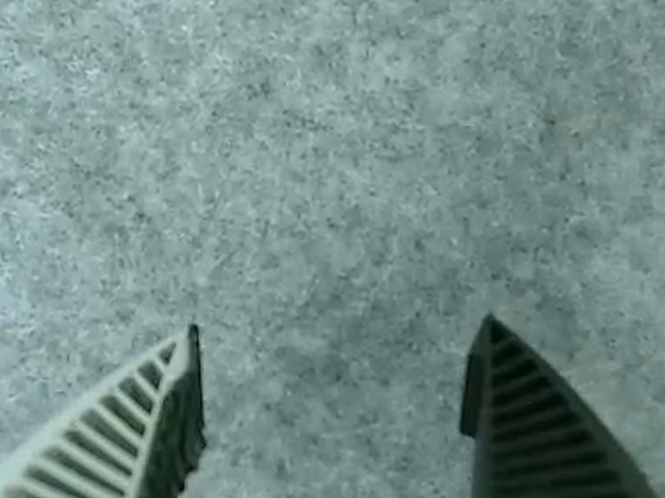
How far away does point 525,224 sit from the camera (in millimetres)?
216

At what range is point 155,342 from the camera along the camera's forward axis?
194mm

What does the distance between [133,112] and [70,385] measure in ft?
0.221

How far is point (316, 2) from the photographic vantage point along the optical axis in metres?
0.203

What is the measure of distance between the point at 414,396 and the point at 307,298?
0.126 feet

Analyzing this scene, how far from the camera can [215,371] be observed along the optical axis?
0.197m

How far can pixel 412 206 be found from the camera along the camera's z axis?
20.7 cm

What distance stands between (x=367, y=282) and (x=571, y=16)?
0.300ft

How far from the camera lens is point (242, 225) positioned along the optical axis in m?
0.197

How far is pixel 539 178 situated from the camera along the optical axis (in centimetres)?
21.7

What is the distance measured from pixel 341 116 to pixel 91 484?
129mm

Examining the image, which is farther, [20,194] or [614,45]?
[614,45]

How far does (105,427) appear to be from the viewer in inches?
4.09

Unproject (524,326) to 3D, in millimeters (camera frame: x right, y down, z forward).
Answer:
(51, 21, 216)

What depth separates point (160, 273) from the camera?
0.194m

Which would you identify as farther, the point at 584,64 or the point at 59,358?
the point at 584,64

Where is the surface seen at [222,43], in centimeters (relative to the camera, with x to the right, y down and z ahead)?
(-2.7, -5.1, 19.6)

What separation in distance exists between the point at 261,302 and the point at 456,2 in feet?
0.308

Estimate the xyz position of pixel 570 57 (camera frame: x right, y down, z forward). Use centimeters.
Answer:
(6.4, -5.2, 22.0)

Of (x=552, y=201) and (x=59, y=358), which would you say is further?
(x=552, y=201)
